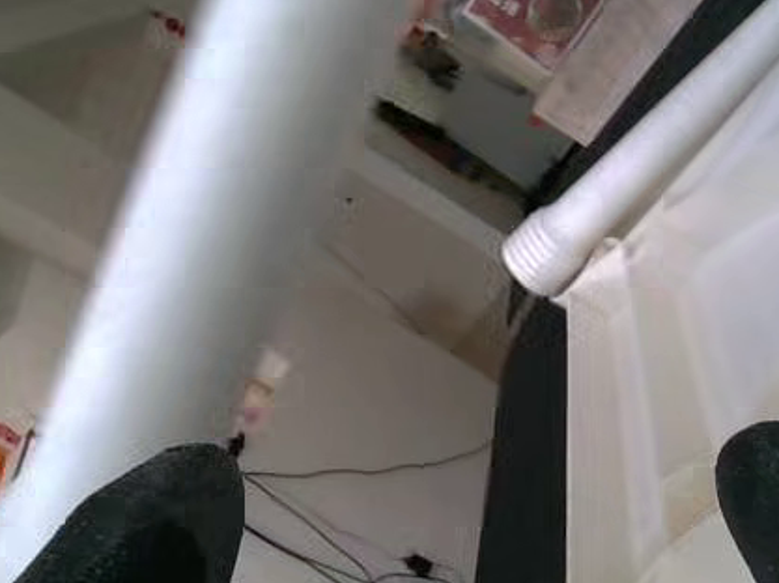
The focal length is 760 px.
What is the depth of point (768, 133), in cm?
36.7
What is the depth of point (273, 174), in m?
0.15
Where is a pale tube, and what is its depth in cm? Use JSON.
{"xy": [297, 23], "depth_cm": 15.0}
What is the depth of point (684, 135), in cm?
41.5
